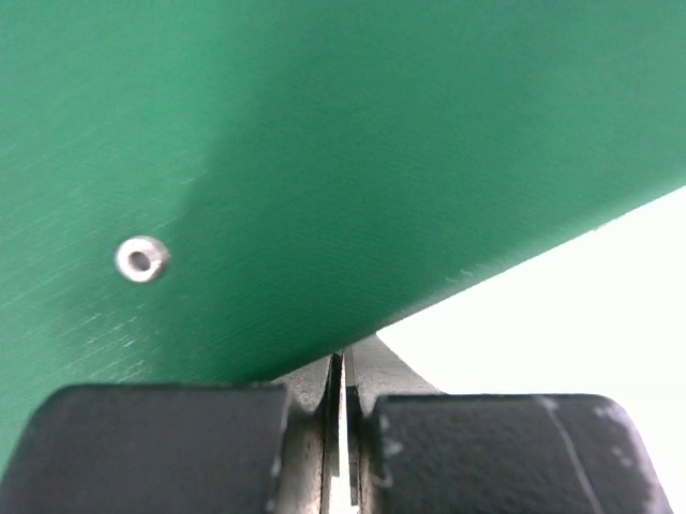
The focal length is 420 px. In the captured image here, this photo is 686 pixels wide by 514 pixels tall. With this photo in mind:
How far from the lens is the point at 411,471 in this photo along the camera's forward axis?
0.101ft

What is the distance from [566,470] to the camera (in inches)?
1.21

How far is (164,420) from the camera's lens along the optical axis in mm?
33

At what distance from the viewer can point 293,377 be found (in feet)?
0.270

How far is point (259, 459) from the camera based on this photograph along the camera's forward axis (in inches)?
1.27

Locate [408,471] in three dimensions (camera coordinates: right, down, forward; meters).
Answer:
(0.004, 0.016, 0.031)

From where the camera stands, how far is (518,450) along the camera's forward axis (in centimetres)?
3.2

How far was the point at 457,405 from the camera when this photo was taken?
0.034 metres

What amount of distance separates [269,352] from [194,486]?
0.187 ft

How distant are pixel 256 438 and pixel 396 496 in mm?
11

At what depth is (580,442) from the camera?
32mm

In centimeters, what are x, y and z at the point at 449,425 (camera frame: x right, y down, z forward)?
(0.8, 1.3, 3.3)

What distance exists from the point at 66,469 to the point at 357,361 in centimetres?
6.4

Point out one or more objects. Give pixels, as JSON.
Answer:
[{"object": "green ring binder", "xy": [322, 139]}, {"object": "metal rivet", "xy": [142, 260]}]
